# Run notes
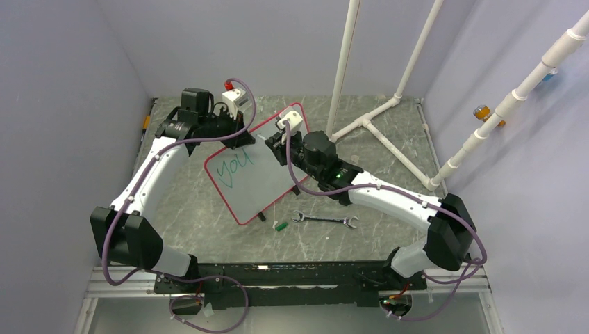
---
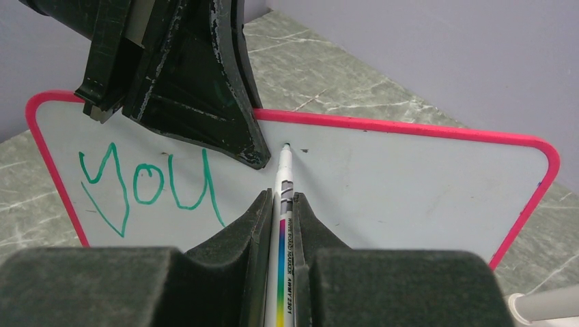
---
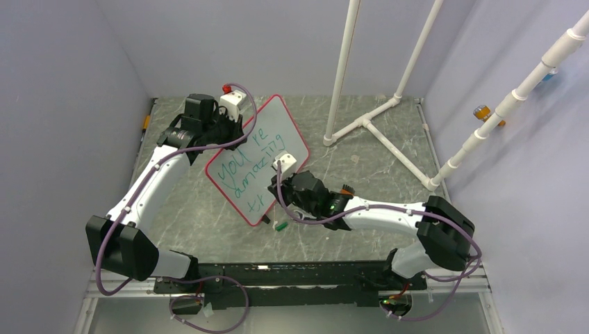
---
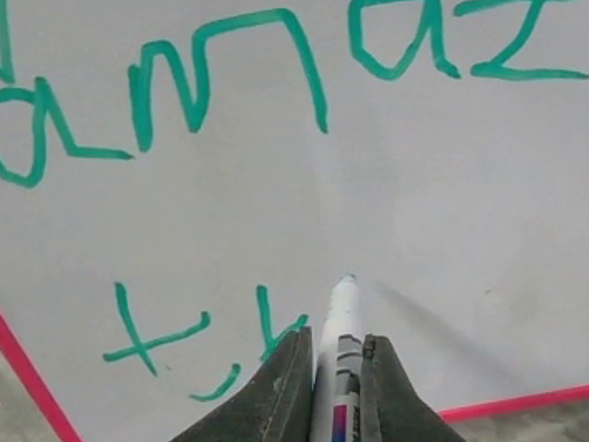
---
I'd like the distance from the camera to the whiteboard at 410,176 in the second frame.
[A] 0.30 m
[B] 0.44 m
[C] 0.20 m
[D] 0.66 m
C
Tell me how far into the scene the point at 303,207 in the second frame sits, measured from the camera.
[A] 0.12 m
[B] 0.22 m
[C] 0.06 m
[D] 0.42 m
A
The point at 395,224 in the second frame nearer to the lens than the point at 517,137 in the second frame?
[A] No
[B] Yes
A
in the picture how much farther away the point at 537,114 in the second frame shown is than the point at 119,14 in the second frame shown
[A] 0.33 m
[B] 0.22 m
A
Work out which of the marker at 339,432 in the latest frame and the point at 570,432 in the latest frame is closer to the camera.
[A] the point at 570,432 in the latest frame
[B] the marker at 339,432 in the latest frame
B
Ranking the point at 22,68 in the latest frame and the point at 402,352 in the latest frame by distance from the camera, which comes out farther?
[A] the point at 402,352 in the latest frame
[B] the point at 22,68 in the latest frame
A
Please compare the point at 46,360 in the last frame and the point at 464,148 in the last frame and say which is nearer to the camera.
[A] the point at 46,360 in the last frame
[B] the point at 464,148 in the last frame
B
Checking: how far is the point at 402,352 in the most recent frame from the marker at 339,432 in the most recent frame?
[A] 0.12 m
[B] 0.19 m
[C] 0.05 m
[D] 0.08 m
A
